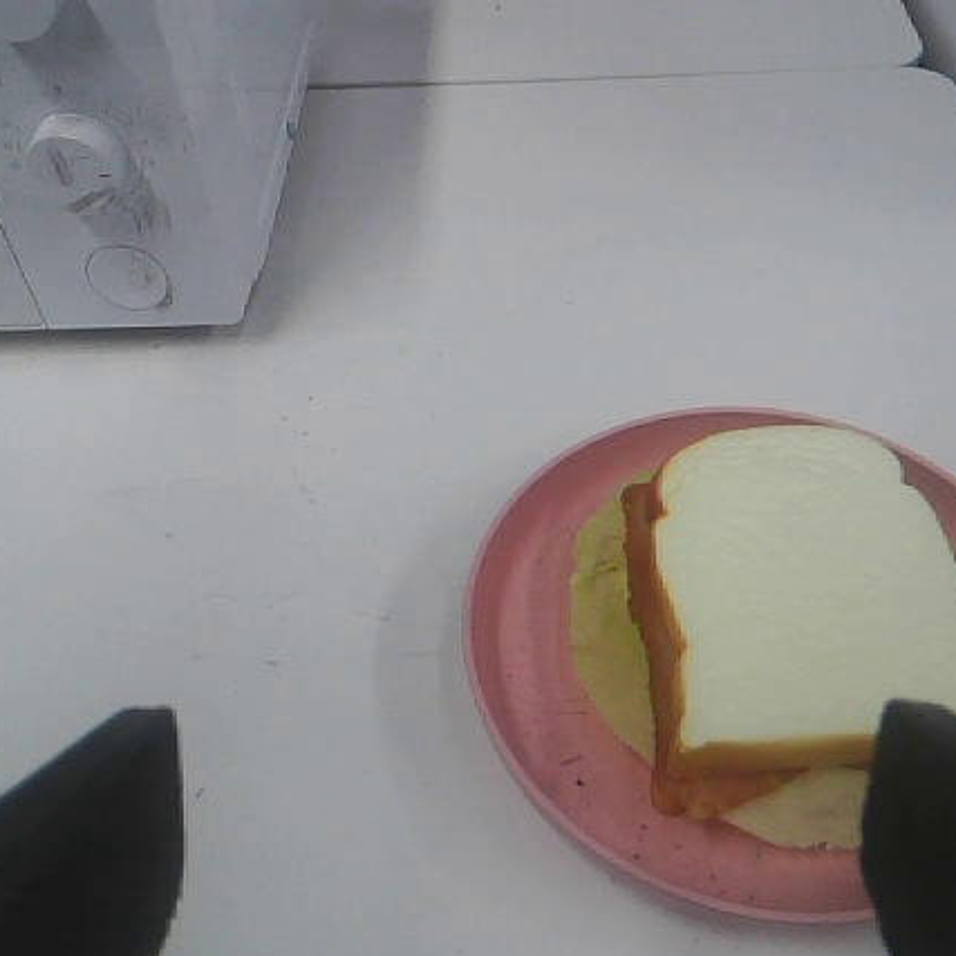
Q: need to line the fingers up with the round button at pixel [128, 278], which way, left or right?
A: left
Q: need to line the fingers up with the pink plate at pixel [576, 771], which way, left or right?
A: right
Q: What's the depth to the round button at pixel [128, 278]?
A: 50.7 centimeters
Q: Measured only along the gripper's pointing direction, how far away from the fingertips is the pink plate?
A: 22.0 centimeters
